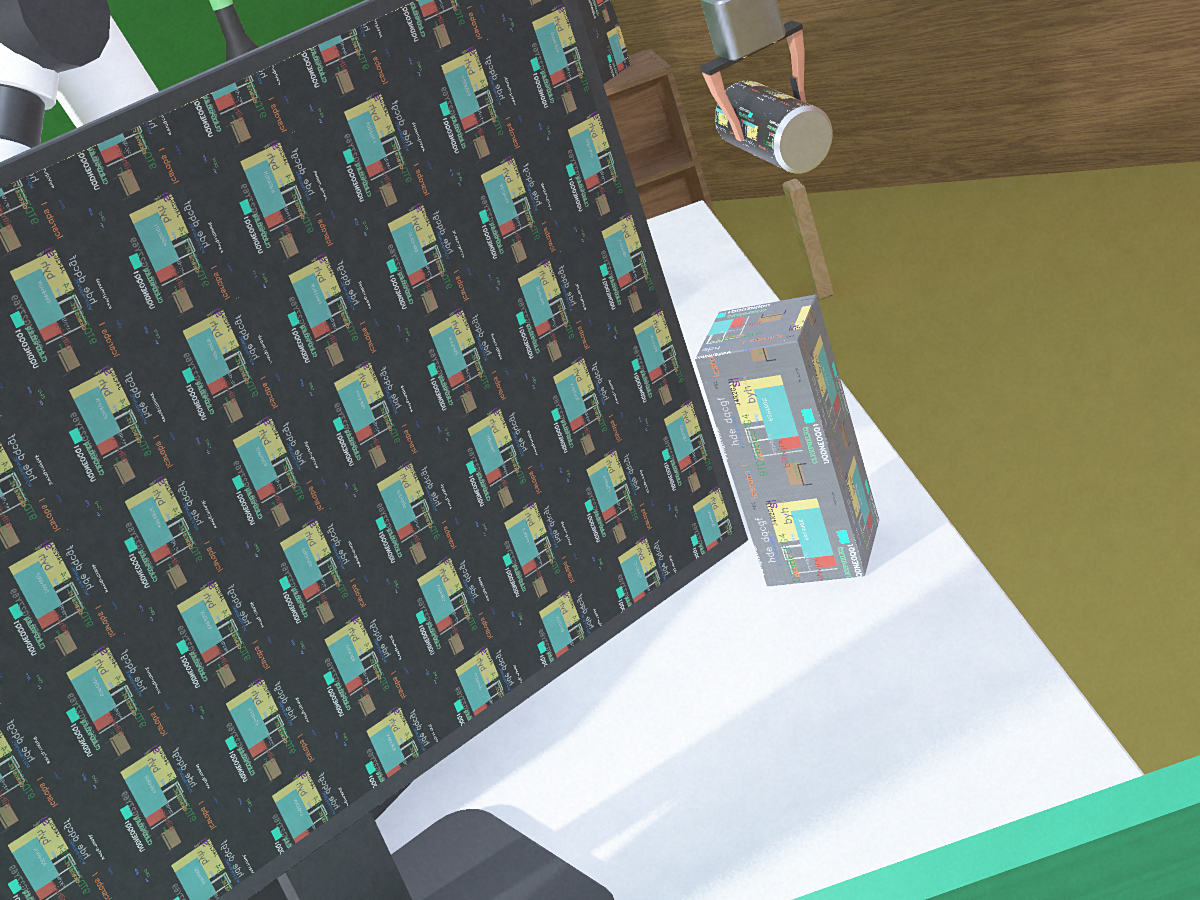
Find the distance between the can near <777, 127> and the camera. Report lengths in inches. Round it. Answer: 62 in
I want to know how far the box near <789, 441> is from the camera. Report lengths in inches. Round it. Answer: 43 in
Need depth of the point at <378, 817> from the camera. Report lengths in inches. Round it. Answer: 42 in
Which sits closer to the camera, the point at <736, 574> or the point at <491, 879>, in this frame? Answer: the point at <491, 879>
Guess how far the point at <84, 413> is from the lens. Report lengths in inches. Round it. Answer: 30 in
